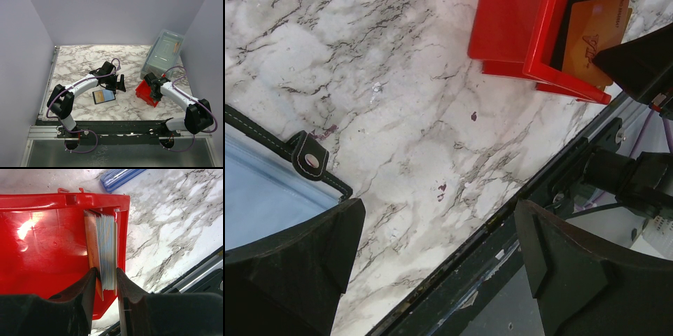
Question: Would the hand remain short of the holder located at <267, 196> following a 6 cm forward move along its axis? (Y/N)
Answer: N.

Question: Give the horizontal offset in the image from the fingertips to the holder located at <267, 196>. Use centimeters.
Answer: 11.8 cm left.

